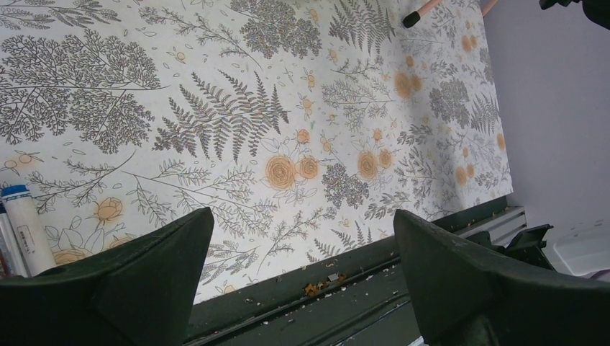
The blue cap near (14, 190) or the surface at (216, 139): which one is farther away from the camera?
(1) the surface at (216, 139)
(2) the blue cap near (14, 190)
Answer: 1
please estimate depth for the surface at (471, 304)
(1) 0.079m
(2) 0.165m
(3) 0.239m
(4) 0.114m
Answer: 1
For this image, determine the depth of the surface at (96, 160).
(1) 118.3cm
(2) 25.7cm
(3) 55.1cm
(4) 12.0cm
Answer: 2
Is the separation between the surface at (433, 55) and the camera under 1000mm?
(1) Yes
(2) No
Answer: 1
